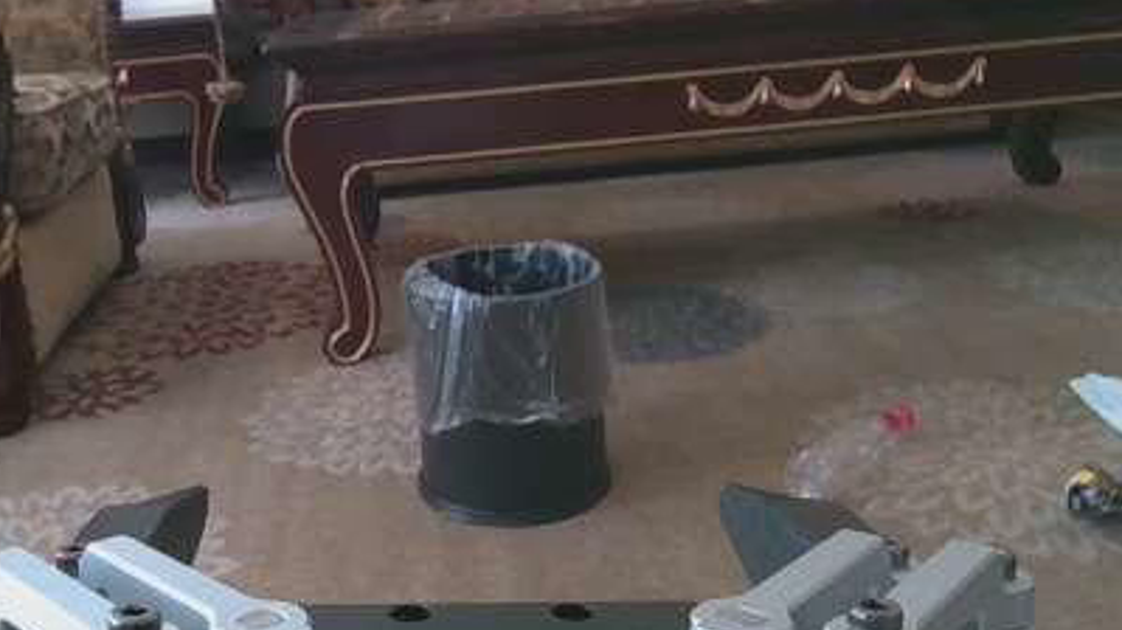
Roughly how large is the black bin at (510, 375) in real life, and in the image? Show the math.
Actual span ≈ 33.3 cm
Edges: (500, 248), (523, 525)
Span in the image = √((523 - 500)² + (525 - 248)²) = 278 px
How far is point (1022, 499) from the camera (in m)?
1.164
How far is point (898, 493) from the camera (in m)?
1.200
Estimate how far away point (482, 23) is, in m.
1.588
